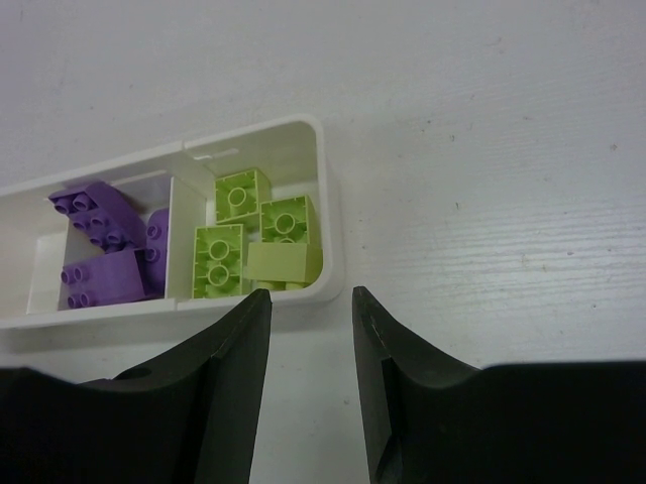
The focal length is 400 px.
Q: How far is the point at (498,207) from where the picture was taken? Tell me briefly.
A: 22.6 centimetres or so.
Q: is the point at (284,452) nearer to camera compared to the point at (489,392)
(yes/no)
A: No
Q: please estimate depth for the point at (525,33)
Tell me briefly.
A: Approximately 24.7 centimetres.
Q: Estimate how far from the lens the point at (390,82) is. Tell me briefly.
A: I'd say 26.8 centimetres.
Q: Depth to the point at (515,166), please. Tell me briefly.
A: I'd say 22.8 centimetres.
Q: From this vantage point, how far off is the point at (468,34)? Tell me briefly.
A: 25.9 centimetres, roughly.
